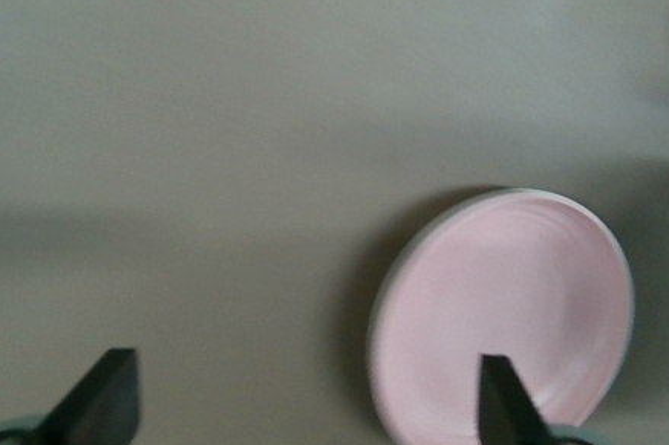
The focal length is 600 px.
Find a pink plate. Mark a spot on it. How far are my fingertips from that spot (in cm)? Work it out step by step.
Where the fingertips would meet: at (308, 386), depth ≈ 16.4 cm
Pink plate: at (519, 277), depth ≈ 40.8 cm
Forward = object depth − fingertip depth = 40.8 − 16.4 = 24.4 cm
Right of the fingertips ≈ 13.0 cm
Down from the fingertips ≈ 1.7 cm
Total distance = √(forward² + right² + down²) = √(24.4² + 13.0² + 1.7²) = 27.7 cm
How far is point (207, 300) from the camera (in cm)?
36.7
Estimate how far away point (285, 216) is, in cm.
37.1
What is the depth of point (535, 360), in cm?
42.1
